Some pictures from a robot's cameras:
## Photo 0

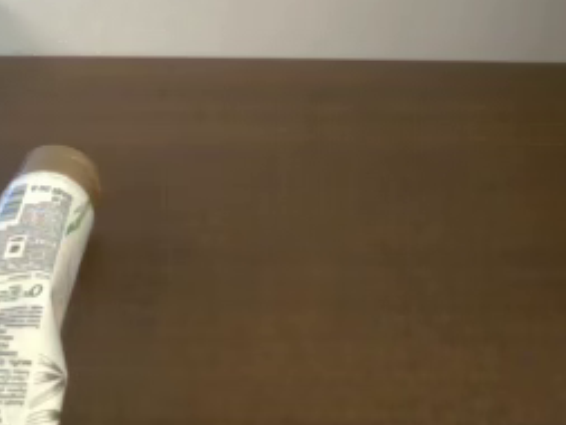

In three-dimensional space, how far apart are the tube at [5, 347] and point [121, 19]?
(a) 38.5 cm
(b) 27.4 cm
(a) 38.5 cm
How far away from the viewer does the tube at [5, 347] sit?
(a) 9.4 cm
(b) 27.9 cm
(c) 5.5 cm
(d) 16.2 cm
(b) 27.9 cm
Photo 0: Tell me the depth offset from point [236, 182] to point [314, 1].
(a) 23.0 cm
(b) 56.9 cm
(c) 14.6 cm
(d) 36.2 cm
(c) 14.6 cm
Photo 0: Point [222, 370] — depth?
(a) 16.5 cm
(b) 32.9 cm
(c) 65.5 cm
(b) 32.9 cm
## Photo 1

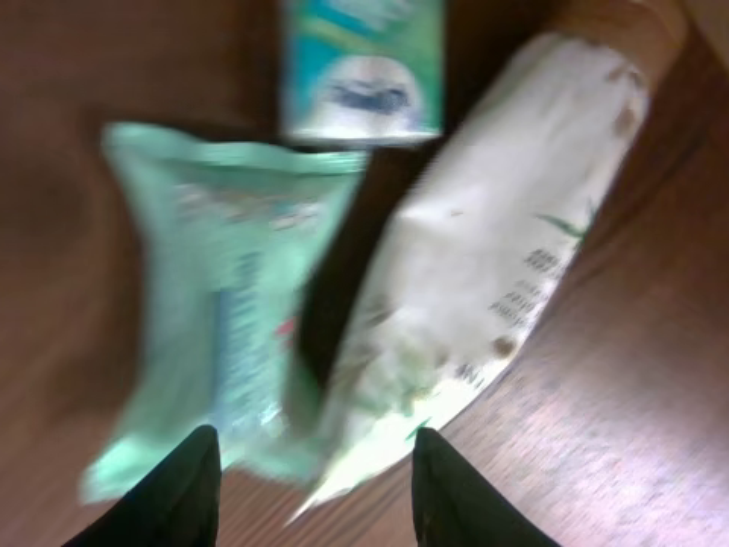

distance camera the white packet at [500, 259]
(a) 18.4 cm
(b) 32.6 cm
(a) 18.4 cm
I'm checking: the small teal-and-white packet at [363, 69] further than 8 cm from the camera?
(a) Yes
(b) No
(a) Yes
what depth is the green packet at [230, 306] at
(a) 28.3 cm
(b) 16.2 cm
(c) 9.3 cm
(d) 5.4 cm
(b) 16.2 cm
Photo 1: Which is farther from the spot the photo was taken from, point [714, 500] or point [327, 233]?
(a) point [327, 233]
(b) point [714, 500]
(b) point [714, 500]
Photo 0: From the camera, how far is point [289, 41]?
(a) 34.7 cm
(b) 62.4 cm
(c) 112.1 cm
(b) 62.4 cm
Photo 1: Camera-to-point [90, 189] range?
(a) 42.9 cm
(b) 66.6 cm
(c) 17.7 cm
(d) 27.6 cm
(c) 17.7 cm
